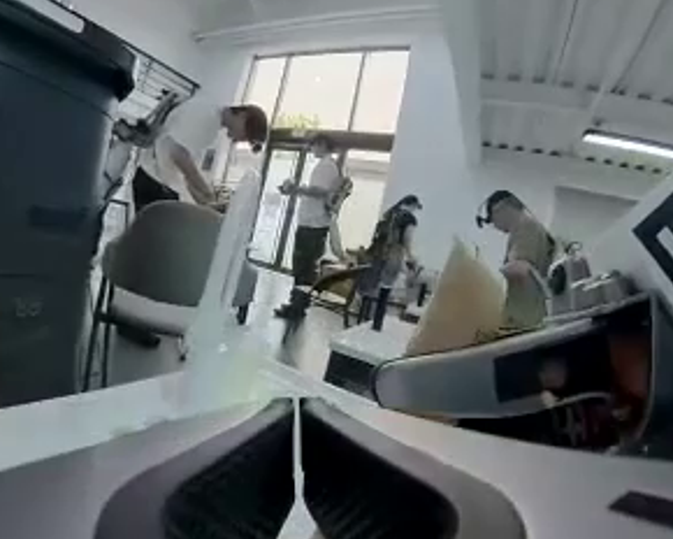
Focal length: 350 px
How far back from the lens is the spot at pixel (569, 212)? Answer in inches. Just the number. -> 163.5
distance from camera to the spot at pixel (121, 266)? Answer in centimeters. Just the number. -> 84.4
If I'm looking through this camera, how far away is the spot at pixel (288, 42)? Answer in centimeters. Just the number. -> 529.6
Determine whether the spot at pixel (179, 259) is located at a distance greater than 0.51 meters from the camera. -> Yes
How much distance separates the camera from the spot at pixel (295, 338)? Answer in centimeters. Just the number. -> 284.6
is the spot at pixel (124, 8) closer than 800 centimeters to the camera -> Yes
